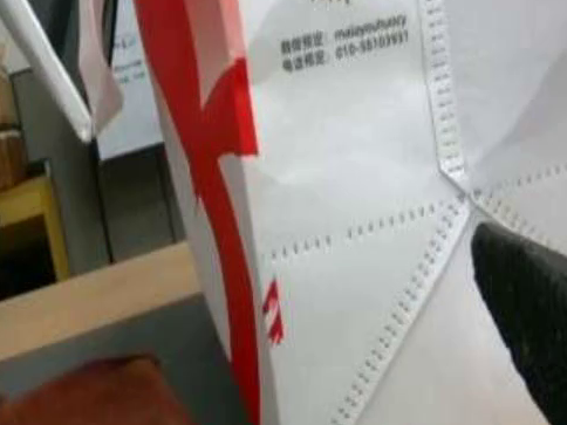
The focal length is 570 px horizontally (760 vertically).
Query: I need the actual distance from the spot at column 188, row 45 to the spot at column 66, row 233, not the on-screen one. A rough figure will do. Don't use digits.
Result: ninety-eight inches
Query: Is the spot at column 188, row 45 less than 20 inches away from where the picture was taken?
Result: yes
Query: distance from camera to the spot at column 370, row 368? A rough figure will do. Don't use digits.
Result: ten inches
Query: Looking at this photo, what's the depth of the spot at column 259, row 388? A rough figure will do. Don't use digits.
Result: eleven inches
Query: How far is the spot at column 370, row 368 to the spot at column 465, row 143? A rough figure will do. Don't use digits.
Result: three inches
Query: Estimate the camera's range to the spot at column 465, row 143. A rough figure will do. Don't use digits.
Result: ten inches
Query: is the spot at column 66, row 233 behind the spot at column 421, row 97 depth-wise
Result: yes
